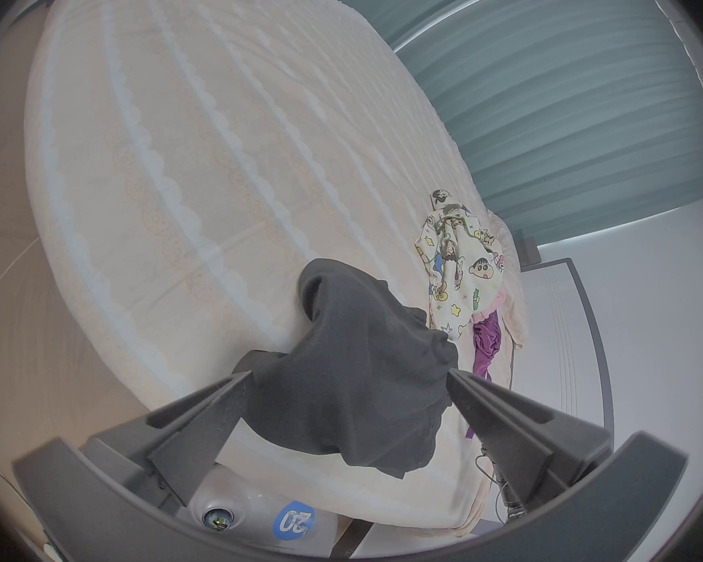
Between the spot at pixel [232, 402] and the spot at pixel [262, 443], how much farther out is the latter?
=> 5.8 centimeters
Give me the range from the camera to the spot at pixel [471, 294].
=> 34.5 centimeters
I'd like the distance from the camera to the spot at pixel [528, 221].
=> 128.5 centimeters
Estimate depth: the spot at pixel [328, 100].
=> 25.8 centimeters
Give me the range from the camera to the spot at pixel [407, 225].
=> 33.2 centimeters
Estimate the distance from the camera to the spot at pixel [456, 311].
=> 33.5 centimeters
